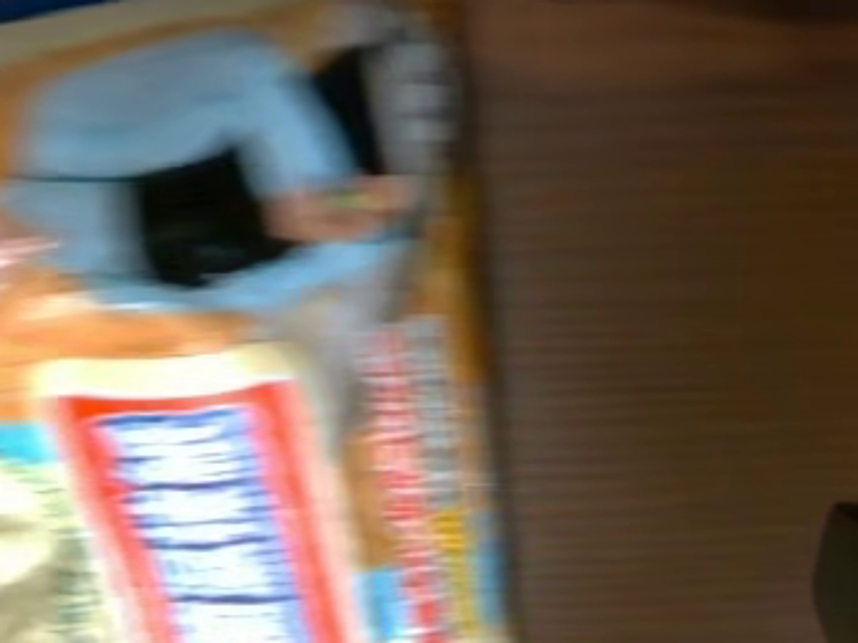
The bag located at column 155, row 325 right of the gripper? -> no
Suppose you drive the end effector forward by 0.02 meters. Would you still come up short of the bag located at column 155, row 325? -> yes
